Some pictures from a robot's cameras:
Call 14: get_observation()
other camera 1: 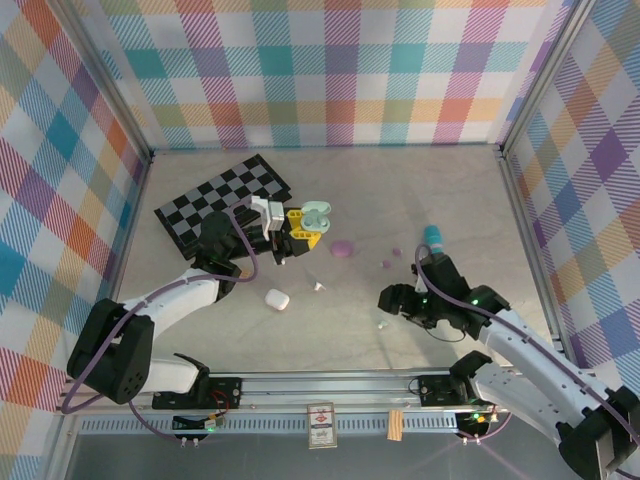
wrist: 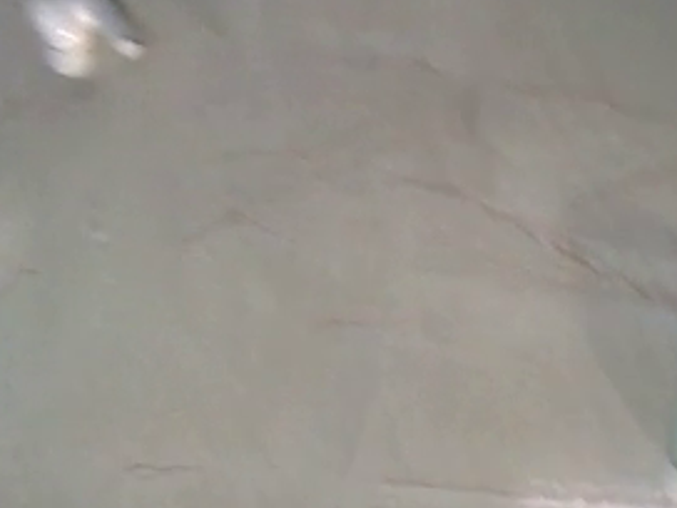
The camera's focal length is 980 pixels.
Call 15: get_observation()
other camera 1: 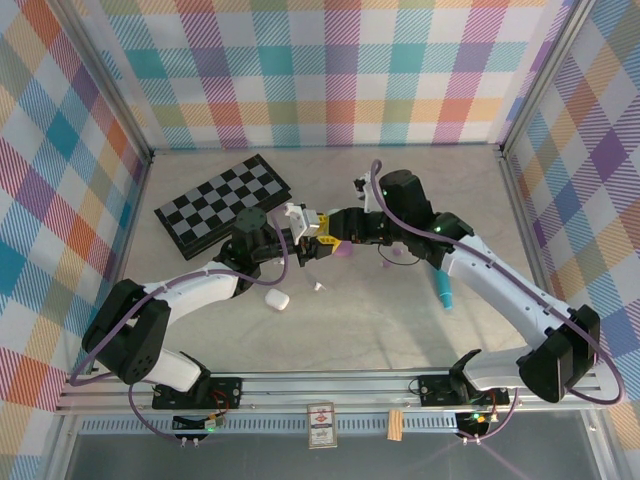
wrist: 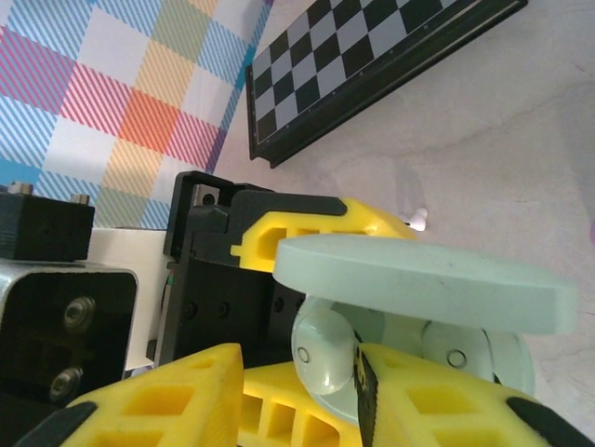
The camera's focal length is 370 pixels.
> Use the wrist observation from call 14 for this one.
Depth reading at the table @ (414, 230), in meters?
0.210 meters
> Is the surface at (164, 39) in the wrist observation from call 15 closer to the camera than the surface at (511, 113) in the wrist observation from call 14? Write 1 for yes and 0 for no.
0
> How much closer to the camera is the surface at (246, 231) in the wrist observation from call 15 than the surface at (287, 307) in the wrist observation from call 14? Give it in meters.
0.122 meters
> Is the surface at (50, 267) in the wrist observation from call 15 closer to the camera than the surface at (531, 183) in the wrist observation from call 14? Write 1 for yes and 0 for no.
1
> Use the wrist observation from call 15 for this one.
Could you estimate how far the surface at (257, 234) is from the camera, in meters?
0.116 meters
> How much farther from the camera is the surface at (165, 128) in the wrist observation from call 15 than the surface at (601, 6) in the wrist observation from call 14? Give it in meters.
0.490 meters
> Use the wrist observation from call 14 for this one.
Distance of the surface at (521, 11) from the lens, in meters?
0.186 meters
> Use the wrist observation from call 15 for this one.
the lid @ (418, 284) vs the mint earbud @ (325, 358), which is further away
the mint earbud
